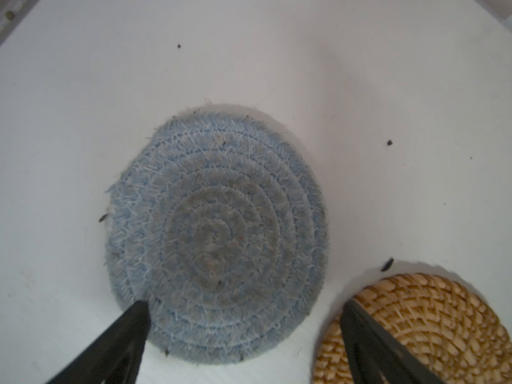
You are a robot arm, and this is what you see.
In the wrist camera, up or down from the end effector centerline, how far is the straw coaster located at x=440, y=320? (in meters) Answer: 0.014 down
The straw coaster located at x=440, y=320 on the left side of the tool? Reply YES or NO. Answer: NO
